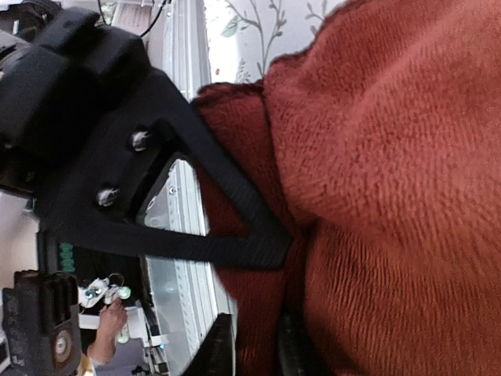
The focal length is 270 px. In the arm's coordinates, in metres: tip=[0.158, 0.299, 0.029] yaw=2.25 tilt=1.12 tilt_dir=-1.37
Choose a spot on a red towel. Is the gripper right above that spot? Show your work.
Red towel: pixel (365, 136)
Going straight down, the gripper lands at: (277, 316)
Offset right in the picture ≈ 0.044 m
Offset up in the picture ≈ 0.064 m
Picture right, in the arm's axes = (cos(yaw), sin(yaw)) = (cos(2.25), sin(2.25)) = (-0.628, 0.778)
Picture up, in the arm's axes = (-sin(yaw), cos(yaw)) = (-0.778, -0.628)
Move = offset right × picture right + offset up × picture up = 0.044 × (-0.628, 0.778) + 0.064 × (-0.778, -0.628) = (-0.077, -0.006) m
New position = tip + move = (0.158, 0.299) + (-0.077, -0.006) = (0.081, 0.293) m
Distance to move = √((-0.077)² + (-0.006)²) = 0.077 m
Lined up (within 0.02 m)? 0.077 ≥ 0.02, so no
